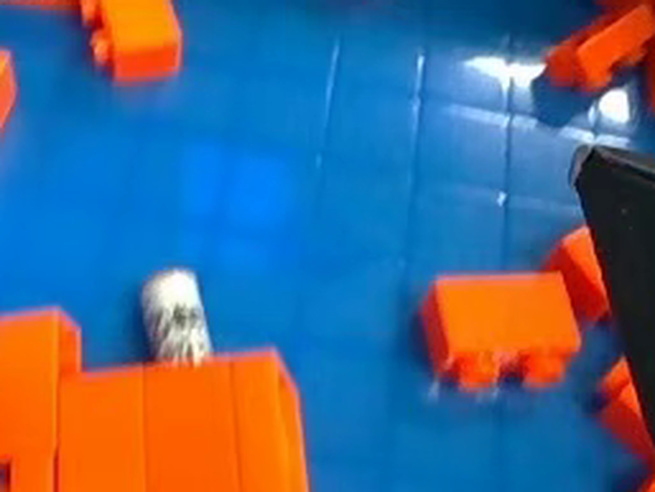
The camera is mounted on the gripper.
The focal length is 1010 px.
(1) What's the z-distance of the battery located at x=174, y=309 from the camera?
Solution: approx. 8.7 inches
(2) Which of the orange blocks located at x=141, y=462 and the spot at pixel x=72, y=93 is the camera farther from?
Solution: the spot at pixel x=72, y=93
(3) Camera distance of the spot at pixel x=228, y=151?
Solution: approx. 10.2 inches
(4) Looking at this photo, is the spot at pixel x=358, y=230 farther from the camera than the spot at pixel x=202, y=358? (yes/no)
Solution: yes
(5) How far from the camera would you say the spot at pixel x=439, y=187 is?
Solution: approx. 10.4 inches
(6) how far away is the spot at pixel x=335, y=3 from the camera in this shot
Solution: approx. 11.3 inches
